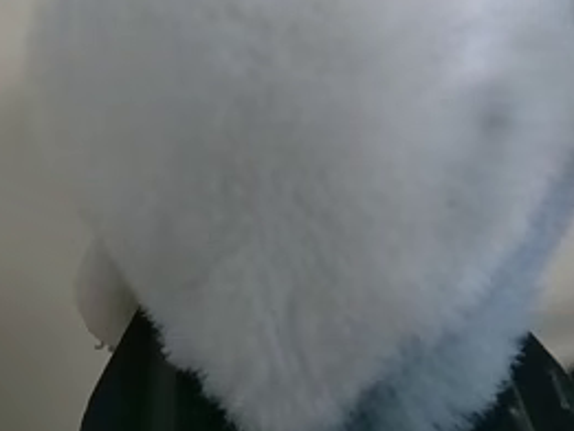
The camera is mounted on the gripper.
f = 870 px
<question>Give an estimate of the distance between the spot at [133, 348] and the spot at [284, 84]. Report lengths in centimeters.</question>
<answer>roughly 2.6 centimeters</answer>
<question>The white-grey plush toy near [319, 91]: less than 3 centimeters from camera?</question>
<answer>no</answer>
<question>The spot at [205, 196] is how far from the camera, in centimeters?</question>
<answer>roughly 6.5 centimeters</answer>
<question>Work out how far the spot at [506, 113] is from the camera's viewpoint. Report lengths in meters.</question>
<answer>roughly 0.062 meters</answer>
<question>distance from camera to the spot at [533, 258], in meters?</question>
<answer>roughly 0.066 meters</answer>
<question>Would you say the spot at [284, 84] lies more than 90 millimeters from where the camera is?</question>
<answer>no</answer>
